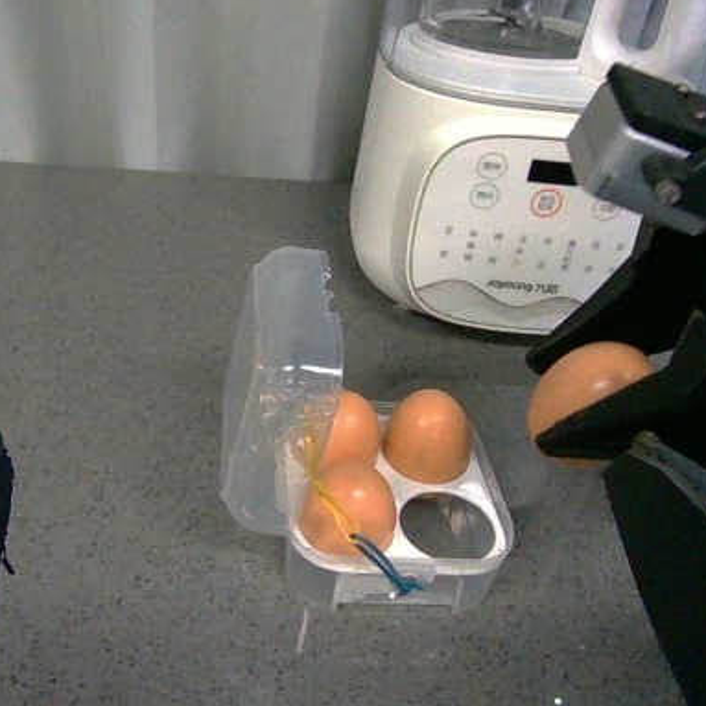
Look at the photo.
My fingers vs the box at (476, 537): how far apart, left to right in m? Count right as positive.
0.093
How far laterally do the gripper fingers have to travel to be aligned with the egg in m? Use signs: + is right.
0.112
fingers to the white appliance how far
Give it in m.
0.376
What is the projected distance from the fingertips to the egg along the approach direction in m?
0.131
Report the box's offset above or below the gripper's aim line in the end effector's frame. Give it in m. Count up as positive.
-0.179
